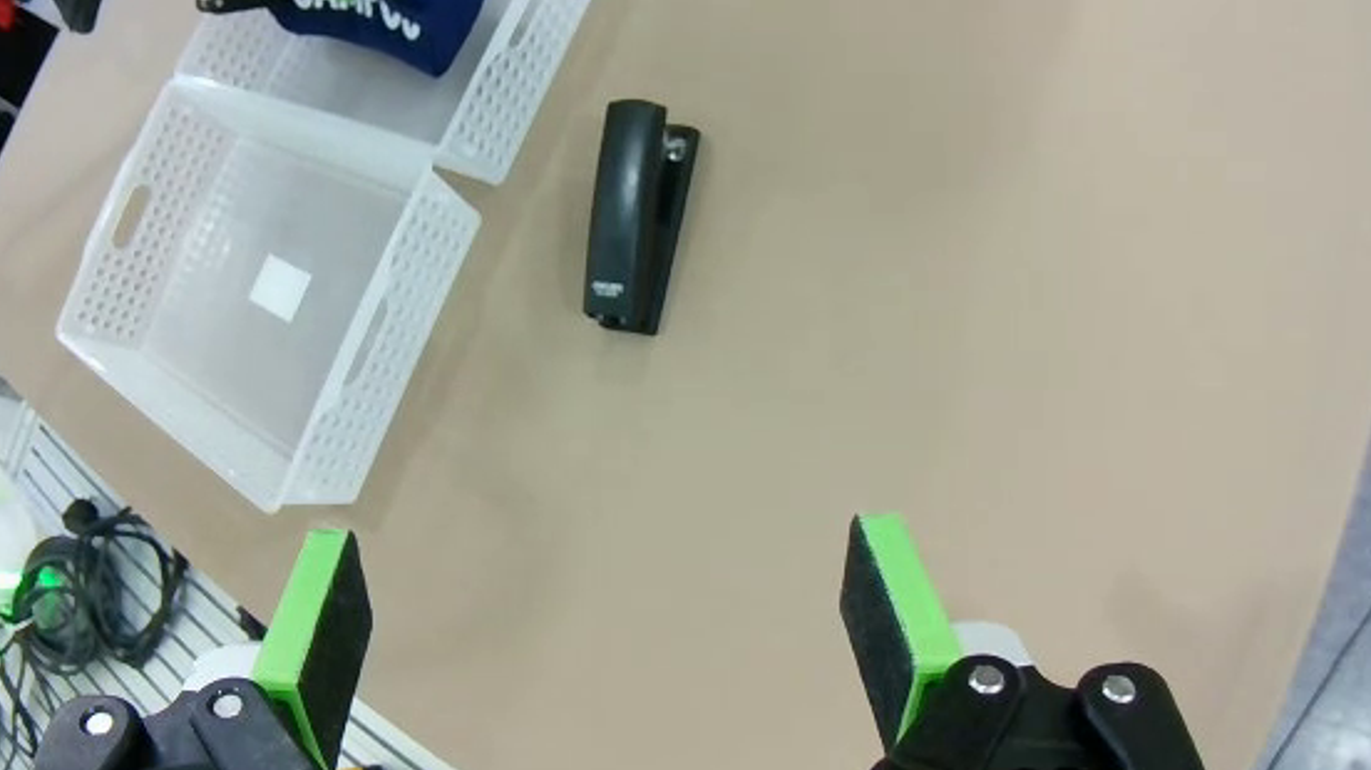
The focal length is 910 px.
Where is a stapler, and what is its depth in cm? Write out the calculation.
Location: (634, 212)
Edge pixels: (612, 330), (657, 106)
Span in the image = sqrt((657 - 612)^2 + (330 - 106)^2) = 228 px
Actual span: about 11.6 cm
Distance from the camera = focal length * actual span / span in the image = 910 * 11.6 / 228 = 46.3 cm
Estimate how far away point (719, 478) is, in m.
0.44
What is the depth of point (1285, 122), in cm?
35.5
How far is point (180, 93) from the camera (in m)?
0.62
